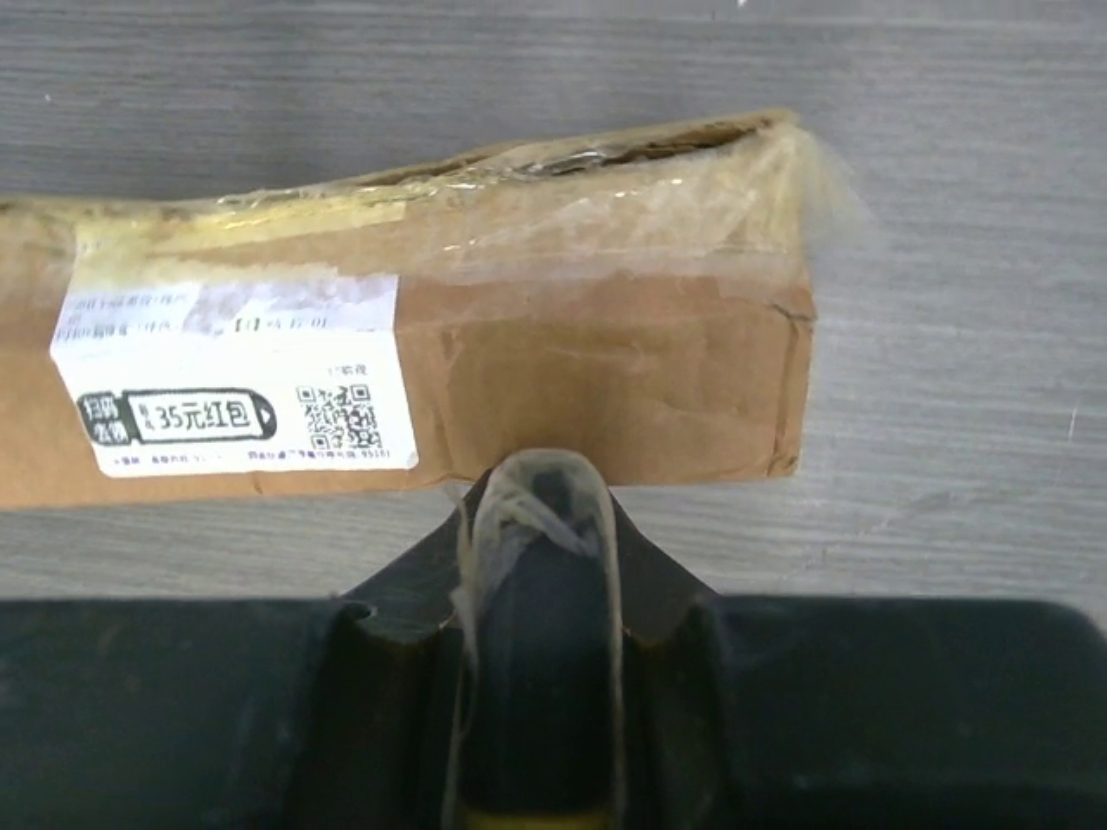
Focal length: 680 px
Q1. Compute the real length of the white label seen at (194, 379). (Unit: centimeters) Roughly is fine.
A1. The longest side of the white label seen at (194, 379) is approximately 7 centimeters.

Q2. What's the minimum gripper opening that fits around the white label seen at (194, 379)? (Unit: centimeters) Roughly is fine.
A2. For the white label seen at (194, 379), the width is 4 centimeters.

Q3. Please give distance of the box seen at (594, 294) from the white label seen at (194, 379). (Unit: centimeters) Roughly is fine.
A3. Taking depth into account, the box seen at (594, 294) and the white label seen at (194, 379) are 9 centimeters apart.

